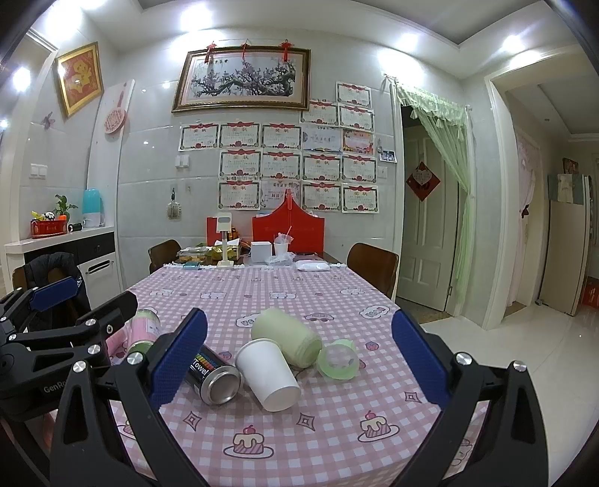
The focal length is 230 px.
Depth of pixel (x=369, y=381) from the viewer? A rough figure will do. 298 millimeters
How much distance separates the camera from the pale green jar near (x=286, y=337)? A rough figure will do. 332 millimeters
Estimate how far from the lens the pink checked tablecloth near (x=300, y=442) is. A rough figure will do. 191 millimeters
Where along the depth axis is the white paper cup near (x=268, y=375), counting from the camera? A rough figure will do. 249 millimeters
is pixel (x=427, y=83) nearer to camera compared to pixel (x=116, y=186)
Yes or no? no
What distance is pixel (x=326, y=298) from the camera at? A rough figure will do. 648 millimeters
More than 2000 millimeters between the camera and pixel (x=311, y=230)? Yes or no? no
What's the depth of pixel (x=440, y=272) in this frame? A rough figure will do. 2059 millimeters
